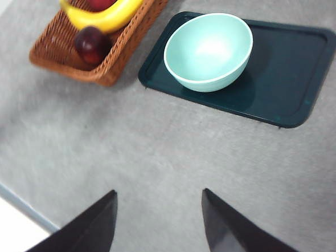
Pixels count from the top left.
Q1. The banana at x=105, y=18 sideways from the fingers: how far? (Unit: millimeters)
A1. 97 left

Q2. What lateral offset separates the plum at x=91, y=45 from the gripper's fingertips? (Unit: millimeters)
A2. 113 left

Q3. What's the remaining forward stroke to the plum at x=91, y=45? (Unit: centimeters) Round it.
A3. 36

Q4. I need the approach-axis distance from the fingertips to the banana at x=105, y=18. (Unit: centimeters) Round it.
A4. 42

